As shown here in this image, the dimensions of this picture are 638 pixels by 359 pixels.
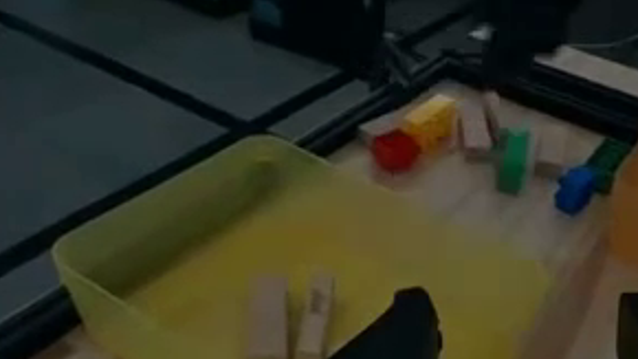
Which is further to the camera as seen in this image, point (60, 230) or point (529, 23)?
point (60, 230)

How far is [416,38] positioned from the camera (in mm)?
2958

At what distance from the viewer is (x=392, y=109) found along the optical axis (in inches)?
28.82

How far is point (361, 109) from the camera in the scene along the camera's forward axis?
713 mm

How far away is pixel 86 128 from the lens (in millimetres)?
2337

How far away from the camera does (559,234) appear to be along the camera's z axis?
1.881ft

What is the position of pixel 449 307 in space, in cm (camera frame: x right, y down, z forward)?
(9.4, 9.1, 50.2)

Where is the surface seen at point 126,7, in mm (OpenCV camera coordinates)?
(-754, -691, 3115)

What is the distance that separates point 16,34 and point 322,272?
265.1cm

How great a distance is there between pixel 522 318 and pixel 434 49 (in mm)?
2499

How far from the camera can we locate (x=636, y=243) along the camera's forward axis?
1.739 ft

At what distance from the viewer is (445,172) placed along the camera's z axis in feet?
2.12

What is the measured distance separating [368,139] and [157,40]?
2337 millimetres

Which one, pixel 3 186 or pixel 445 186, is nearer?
pixel 445 186

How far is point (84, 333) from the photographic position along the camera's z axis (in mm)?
488

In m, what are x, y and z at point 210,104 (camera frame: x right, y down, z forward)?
(-0.343, -0.244, 2.473)

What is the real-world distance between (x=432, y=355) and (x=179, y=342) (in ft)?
1.06

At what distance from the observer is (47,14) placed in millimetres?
3008

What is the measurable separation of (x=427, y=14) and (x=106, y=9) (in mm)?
1315

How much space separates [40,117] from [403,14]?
1540mm

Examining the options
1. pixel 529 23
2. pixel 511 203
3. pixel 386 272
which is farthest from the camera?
pixel 511 203

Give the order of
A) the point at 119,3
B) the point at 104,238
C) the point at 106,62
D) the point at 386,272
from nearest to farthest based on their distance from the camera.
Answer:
the point at 104,238, the point at 386,272, the point at 106,62, the point at 119,3

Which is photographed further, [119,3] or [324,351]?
[119,3]
